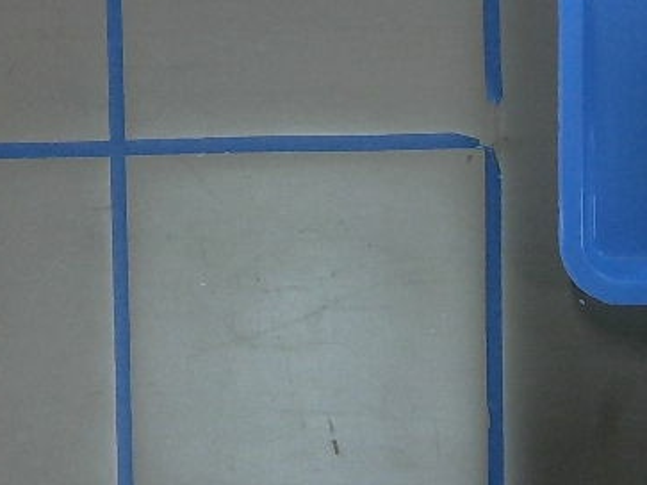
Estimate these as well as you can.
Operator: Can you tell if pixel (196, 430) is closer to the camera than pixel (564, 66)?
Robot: No.
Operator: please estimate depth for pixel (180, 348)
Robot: About 21.7 inches.
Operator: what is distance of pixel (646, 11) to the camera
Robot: About 19.0 inches.
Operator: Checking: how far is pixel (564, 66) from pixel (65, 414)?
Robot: About 15.3 inches.
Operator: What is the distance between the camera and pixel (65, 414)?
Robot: About 22.4 inches.
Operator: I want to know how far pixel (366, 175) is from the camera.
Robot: About 20.6 inches.
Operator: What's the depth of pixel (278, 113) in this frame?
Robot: About 20.8 inches.
